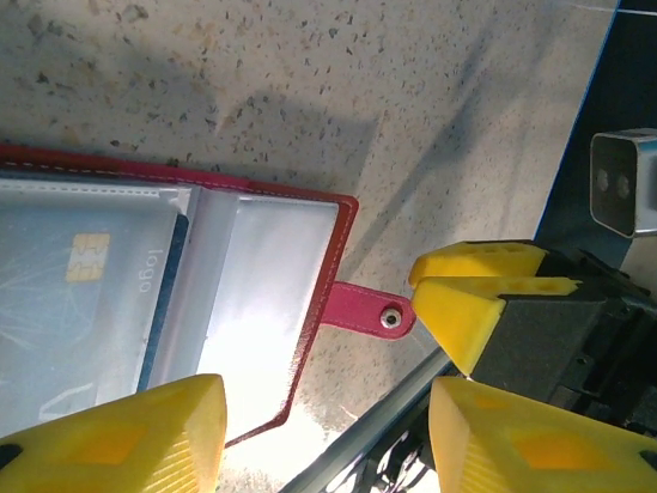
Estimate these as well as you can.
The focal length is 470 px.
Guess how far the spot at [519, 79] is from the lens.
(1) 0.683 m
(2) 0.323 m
(2) 0.323 m
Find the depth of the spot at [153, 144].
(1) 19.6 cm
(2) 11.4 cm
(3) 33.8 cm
(2) 11.4 cm
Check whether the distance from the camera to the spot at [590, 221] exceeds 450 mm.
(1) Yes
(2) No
(1) Yes
